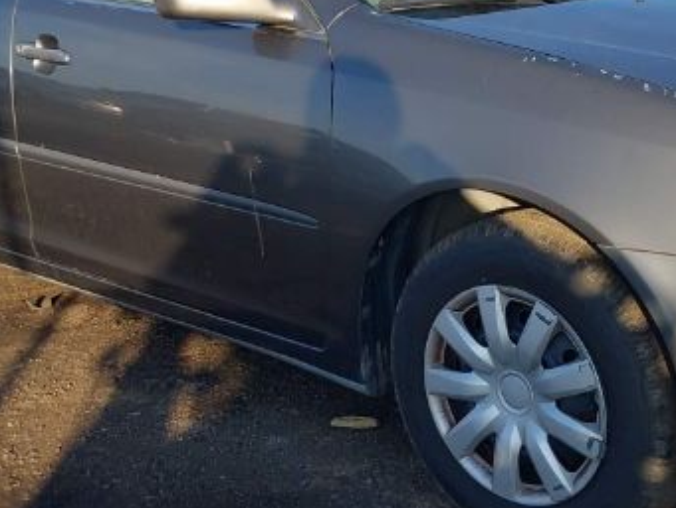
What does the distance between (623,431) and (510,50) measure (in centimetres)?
86

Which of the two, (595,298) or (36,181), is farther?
(36,181)

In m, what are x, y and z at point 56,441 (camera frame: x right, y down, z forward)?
(-0.74, 0.49, 3.90)

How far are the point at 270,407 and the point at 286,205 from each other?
2.66 feet

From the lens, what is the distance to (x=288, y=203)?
11.2 ft

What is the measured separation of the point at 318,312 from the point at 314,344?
106 millimetres

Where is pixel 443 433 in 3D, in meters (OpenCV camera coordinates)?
(0.24, 0.41, 3.26)

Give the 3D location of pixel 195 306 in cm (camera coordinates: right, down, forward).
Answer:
(-37, 14, 382)

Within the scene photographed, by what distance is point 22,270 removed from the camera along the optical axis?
174 inches

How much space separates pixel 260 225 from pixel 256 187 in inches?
3.8

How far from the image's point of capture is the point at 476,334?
125 inches

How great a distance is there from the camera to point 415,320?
3227mm

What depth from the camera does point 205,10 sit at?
11.0 ft

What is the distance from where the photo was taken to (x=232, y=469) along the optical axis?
3652 millimetres

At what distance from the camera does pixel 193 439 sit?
383cm

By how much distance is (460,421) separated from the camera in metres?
3.21

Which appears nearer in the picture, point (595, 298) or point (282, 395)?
point (595, 298)

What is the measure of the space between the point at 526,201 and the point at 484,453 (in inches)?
25.7

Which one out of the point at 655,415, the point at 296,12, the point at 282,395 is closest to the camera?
the point at 655,415

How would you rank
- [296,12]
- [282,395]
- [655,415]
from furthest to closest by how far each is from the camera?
1. [282,395]
2. [296,12]
3. [655,415]

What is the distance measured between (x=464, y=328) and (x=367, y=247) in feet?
1.00

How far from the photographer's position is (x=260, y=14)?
11.0 ft

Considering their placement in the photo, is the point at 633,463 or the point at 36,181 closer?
the point at 633,463
